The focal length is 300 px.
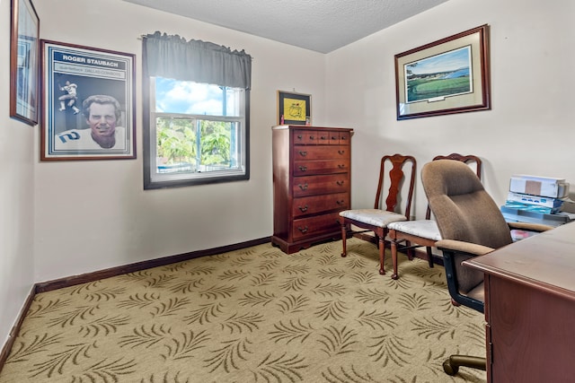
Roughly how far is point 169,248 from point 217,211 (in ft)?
2.11

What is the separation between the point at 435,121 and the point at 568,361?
8.82 feet

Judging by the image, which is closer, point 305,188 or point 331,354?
point 331,354

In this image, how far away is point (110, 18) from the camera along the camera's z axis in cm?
270

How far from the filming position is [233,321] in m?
2.04

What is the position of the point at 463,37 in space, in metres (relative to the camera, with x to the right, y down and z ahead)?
(1.58, -1.39, 2.73)

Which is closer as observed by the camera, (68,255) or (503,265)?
(503,265)

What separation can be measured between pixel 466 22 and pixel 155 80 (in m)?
2.96

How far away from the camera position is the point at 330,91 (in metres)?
4.23

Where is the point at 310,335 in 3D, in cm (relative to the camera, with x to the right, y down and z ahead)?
(14, 89, 187)

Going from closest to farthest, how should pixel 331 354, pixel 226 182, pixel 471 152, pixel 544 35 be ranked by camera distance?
1. pixel 331 354
2. pixel 544 35
3. pixel 471 152
4. pixel 226 182

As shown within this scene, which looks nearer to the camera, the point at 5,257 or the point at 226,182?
the point at 5,257

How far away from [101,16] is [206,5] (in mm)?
911

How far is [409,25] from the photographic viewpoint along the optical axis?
3.20 m

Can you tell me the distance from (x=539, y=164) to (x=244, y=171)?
9.05ft

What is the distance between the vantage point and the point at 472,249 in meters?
1.28

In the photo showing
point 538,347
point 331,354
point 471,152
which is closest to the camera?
point 538,347

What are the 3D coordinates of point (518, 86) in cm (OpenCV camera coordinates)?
(186, -85, 244)

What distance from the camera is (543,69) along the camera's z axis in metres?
2.30

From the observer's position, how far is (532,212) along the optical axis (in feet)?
7.09

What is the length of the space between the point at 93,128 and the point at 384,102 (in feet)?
9.84

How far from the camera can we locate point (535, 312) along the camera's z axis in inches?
31.0

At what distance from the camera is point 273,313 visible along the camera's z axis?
214 cm
